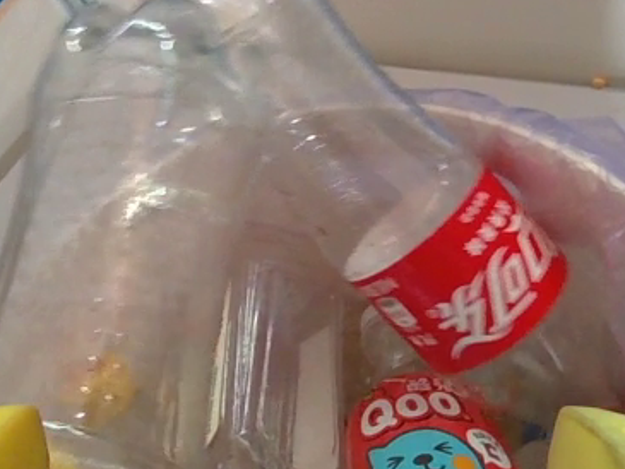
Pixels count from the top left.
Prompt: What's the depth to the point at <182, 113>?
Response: 20.5 centimeters

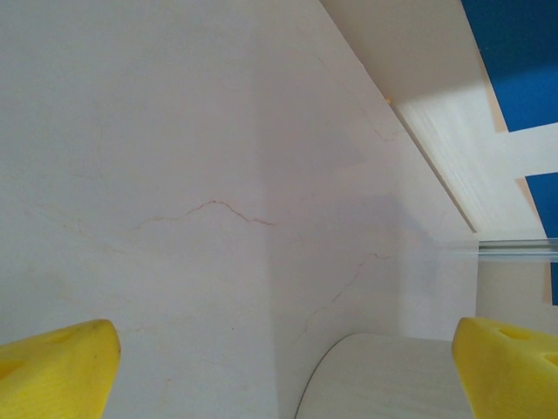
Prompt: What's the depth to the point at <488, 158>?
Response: 59.0 centimeters

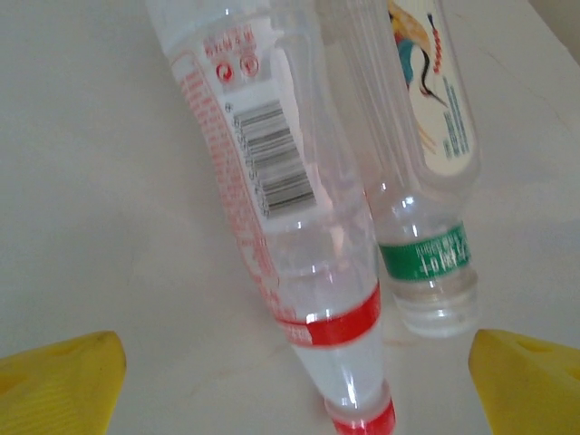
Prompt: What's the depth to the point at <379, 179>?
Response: 15.0 centimeters

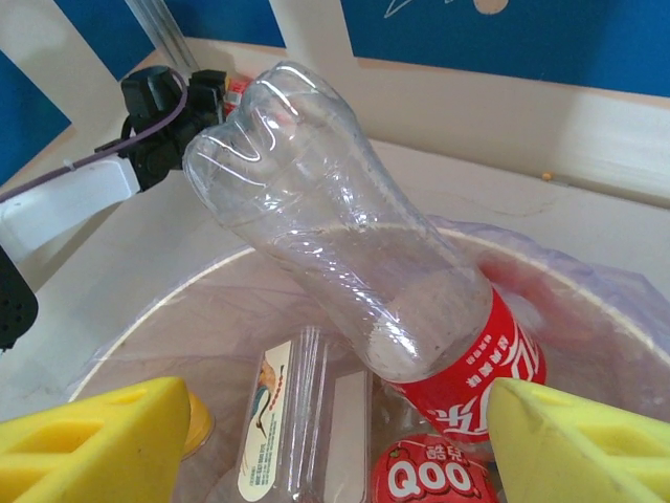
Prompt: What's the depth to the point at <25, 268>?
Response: 69.7 centimeters

